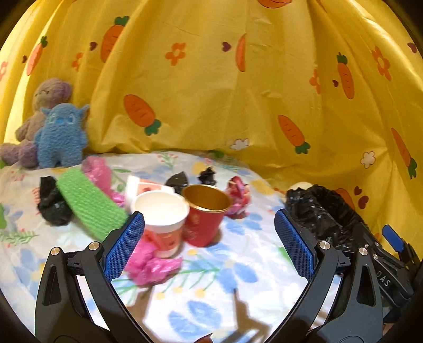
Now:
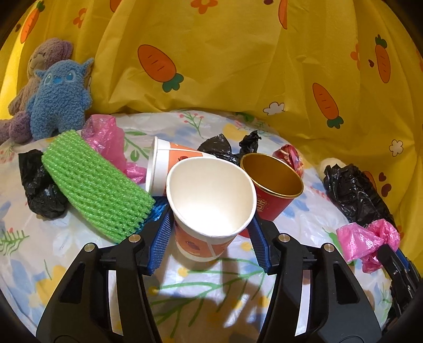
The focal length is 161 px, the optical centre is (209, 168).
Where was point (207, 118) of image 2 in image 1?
[180, 157]
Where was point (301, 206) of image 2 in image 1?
[254, 226]
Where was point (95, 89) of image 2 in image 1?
[90, 132]
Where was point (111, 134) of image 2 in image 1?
[102, 171]
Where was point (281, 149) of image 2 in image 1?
[231, 180]
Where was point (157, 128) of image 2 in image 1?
[139, 166]
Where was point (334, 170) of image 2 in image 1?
[295, 193]
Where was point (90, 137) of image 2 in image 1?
[87, 172]
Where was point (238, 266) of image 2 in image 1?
[182, 264]
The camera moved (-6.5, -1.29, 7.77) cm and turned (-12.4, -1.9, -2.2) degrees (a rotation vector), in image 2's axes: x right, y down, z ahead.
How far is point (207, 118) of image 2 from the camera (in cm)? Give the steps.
Match in image 1: (180, 157)
Lens distortion: small
Without the rotation = (180, 157) rotated by (12.4, 1.9, 2.2) degrees = (186, 120)
Disparity in x = 186 - 207 = -21 px
Pixels from centre = 186 - 209 = -23 px
Depth = (focal length * move right - pixels from centre * move ahead) / disparity = (161 * (-6.5) - (-23) * 7.77) / (-21) = (-1046.5 - (-178.71)) / (-21) = -867.79 / (-21) = 41.3 cm
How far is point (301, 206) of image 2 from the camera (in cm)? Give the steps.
Match in image 1: (254, 226)
Lens distortion: too large to triangulate
Depth ≈ 24.6 cm
